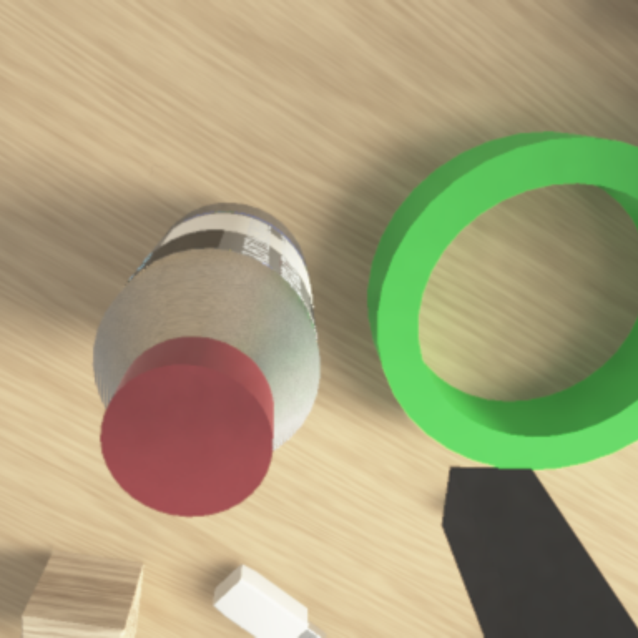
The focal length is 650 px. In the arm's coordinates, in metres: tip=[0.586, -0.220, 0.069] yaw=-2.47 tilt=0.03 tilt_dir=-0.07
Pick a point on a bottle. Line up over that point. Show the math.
Bottle: pixel (206, 361)
Where the gripper would land: (198, 415)
Gap right in the picture: about 0.000 m
Gap up in the picture: about 0.009 m
Picture right, in the arm's axes = (cos(yaw), sin(yaw)) = (cos(-2.47), sin(-2.47)) = (-0.783, -0.622)
Picture up, in the arm's axes = (-sin(yaw), cos(yaw)) = (0.622, -0.783)
Move = gap right * picture right + gap up * picture up = 0.000 * (-0.783, -0.622) + 0.009 * (0.622, -0.783) = (0.006, -0.007) m
Goal = tip + move = (0.586, -0.220) + (0.006, -0.007) = (0.592, -0.227) m
Distance to move = sqrt(0.006^2 + (-0.007)^2) = 0.009 m
Lined up before moving (within 0.02 m)? 0.009 < 0.02, so yes
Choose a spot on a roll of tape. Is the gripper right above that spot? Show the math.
Roll of tape: pixel (607, 392)
Where the gripper would land: (198, 415)
Gap right in the picture: about 0.117 m
Gap up in the picture: about -0.034 m, after correcting for the viewing angle (in raw pixels, the point is above the landing spot)
Picture right, in the arm's axes = (cos(yaw), sin(yaw)) = (cos(-2.47), sin(-2.47)) = (-0.783, -0.622)
Picture up, in the arm's axes = (-sin(yaw), cos(yaw)) = (0.622, -0.783)
Move = gap right * picture right + gap up * picture up = 0.117 * (-0.783, -0.622) + (-0.034) * (0.622, -0.783) = (-0.113, -0.046) m
Goal = tip + move = (0.586, -0.220) + (-0.113, -0.046) = (0.473, -0.266) m
Distance to move = sqrt((-0.113)^2 + (-0.046)^2) = 0.122 m
Lined up (within 0.02 m)? 0.122 >= 0.02, so no
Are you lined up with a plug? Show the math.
Plug: pixel (263, 607)
Where the gripper would land: (198, 415)
Gap right in the picture: about 0.012 m
Gap up in the picture: about -0.127 m
Picture right, in the arm's axes = (cos(yaw), sin(yaw)) = (cos(-2.47), sin(-2.47)) = (-0.783, -0.622)
Picture up, in the arm's axes = (-sin(yaw), cos(yaw)) = (0.622, -0.783)
Move = gap right * picture right + gap up * picture up = 0.012 * (-0.783, -0.622) + (-0.127) * (0.622, -0.783) = (-0.088, 0.092) m
Goal = tip + move = (0.586, -0.220) + (-0.088, 0.092) = (0.498, -0.128) m
Distance to move = sqrt((-0.088)^2 + 0.092^2) = 0.127 m
Lined up (within 0.02 m)? 0.127 >= 0.02, so no
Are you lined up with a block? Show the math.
Block: pixel (85, 598)
Where the gripper would land: (198, 415)
Gap right in the picture: about -0.050 m
Gap up in the picture: about -0.115 m
Picture right, in the arm's axes = (cos(yaw), sin(yaw)) = (cos(-2.47), sin(-2.47)) = (-0.783, -0.622)
Picture up, in the arm's axes = (-sin(yaw), cos(yaw)) = (0.622, -0.783)
Move = gap right * picture right + gap up * picture up = -0.050 * (-0.783, -0.622) + (-0.115) * (0.622, -0.783) = (-0.032, 0.121) m
Goal = tip + move = (0.586, -0.220) + (-0.032, 0.121) = (0.554, -0.099) m
Distance to move = sqrt((-0.032)^2 + 0.121^2) = 0.125 m
Lined up (within 0.02 m)? 0.125 >= 0.02, so no
